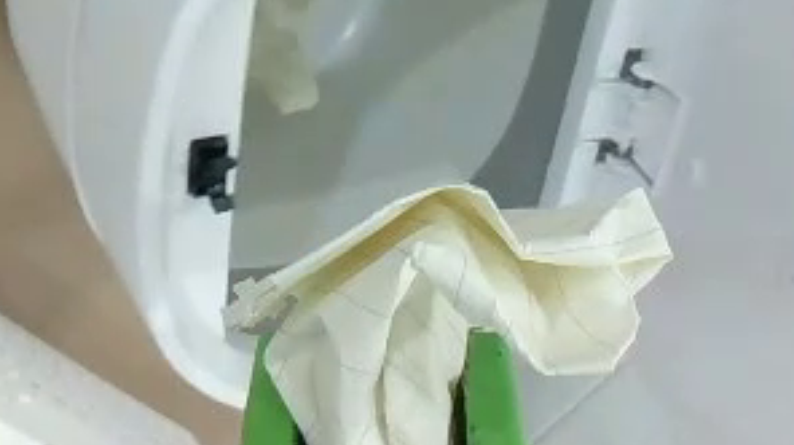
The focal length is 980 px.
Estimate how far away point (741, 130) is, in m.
0.195
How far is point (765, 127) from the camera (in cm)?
18.9
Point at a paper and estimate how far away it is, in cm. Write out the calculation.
Pixel: (371, 314)
Edge pixels: (310, 442), (664, 236)
Size in the image = sqrt((664 - 310)^2 + (442 - 236)^2) = 410 px
Real size ≈ 5.5 cm
Depth = focal length * real size / size in the image = 980 * 5.5 / 410 = 13.1 cm
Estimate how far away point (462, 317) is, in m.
0.128
